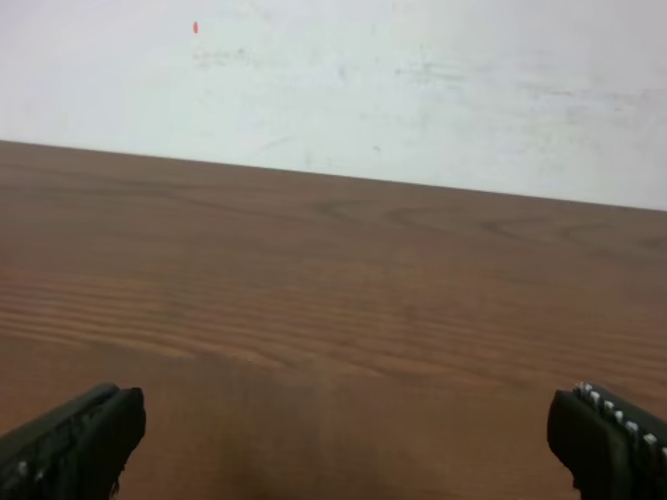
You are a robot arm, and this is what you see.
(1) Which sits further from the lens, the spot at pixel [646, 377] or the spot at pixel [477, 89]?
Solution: the spot at pixel [477, 89]
